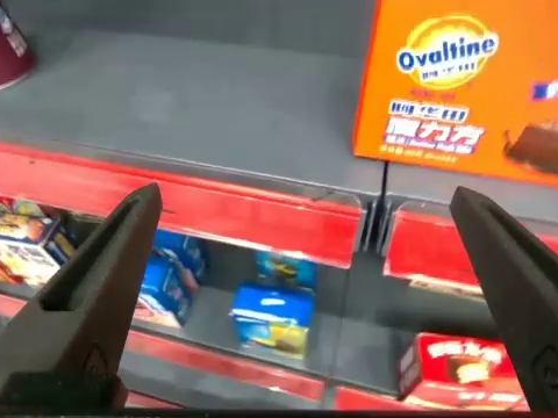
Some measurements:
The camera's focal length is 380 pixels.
* **the spot at [472, 204] camera distance:** 109 millimeters
* **deeper of the spot at [523, 214] and the spot at [327, 350]:** The spot at [327, 350]
* **depth reading for the spot at [209, 177]:** 229 millimeters
* **the spot at [489, 402] z-depth:** 450 millimeters
* **nearer item, the spot at [319, 51] vs the spot at [122, 179]:** The spot at [122, 179]
